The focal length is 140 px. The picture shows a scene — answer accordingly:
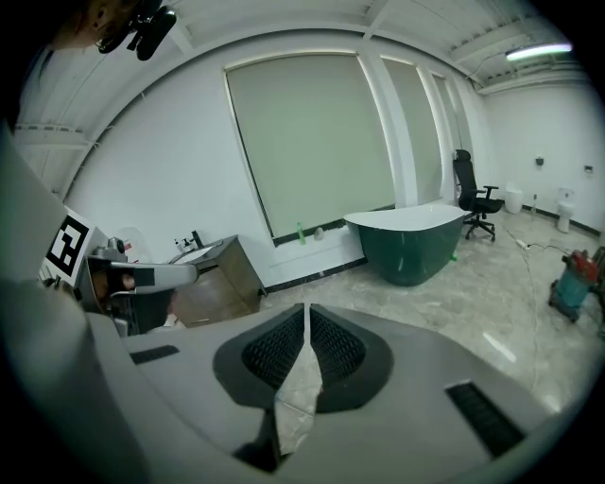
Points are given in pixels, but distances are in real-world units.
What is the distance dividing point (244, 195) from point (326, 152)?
921 mm

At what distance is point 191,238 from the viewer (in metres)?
1.261

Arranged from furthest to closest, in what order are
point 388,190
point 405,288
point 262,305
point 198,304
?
point 388,190
point 262,305
point 405,288
point 198,304

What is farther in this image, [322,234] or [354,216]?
[322,234]

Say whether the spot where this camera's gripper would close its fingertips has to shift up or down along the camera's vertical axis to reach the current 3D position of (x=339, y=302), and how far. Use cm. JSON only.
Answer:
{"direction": "down", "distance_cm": 53.0}

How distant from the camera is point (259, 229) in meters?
1.334

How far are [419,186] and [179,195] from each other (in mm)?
2786

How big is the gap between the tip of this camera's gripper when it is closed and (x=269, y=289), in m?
1.599

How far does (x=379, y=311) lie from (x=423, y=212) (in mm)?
1157

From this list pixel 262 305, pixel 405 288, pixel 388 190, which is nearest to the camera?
pixel 405 288

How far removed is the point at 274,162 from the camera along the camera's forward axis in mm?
1309

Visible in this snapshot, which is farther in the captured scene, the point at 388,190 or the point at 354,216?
the point at 388,190

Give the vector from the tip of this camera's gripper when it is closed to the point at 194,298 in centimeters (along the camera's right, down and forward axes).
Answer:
(-86.4, 42.6, 80.3)

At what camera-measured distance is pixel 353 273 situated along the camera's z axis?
1509 mm

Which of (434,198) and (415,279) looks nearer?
(415,279)

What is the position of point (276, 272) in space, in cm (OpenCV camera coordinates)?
(-30.8, 38.0, 150.0)

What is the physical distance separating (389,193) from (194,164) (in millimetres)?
2150

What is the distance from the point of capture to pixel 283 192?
141.5cm

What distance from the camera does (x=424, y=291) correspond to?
96.4 cm

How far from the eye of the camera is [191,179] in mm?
1098

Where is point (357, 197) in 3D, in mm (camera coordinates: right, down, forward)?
(594, -456, 1526)

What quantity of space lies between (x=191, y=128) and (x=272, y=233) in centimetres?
137.8

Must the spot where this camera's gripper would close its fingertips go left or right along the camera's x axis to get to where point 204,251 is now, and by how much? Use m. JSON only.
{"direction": "left", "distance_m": 0.856}

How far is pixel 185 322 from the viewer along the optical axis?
1009 mm

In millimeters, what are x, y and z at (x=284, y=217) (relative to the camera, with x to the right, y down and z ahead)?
(-223, -209, 1501)

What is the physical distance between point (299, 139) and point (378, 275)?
1.598 m

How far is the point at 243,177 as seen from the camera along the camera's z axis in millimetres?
1175
